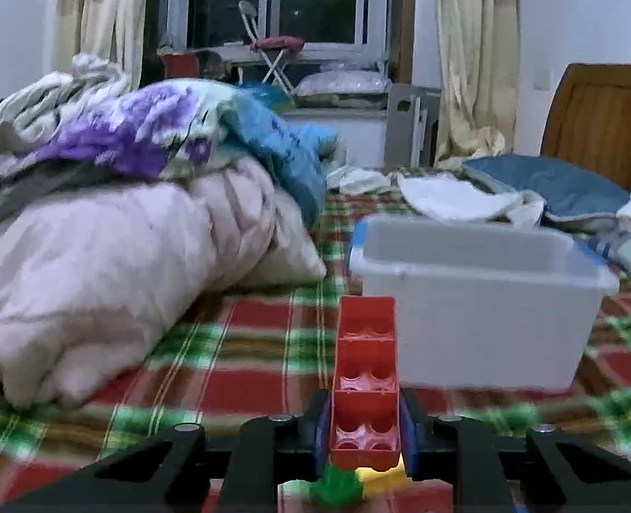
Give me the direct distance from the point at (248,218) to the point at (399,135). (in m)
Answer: approx. 1.805 meters
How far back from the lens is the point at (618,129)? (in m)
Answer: approx. 1.147 meters
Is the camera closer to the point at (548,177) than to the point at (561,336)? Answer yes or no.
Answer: no
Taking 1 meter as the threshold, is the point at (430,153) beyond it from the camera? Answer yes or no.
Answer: yes
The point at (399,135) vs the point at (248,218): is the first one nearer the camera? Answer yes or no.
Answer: no
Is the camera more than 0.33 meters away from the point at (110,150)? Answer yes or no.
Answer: yes
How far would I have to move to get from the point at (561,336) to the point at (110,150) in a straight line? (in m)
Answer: approx. 0.561 meters
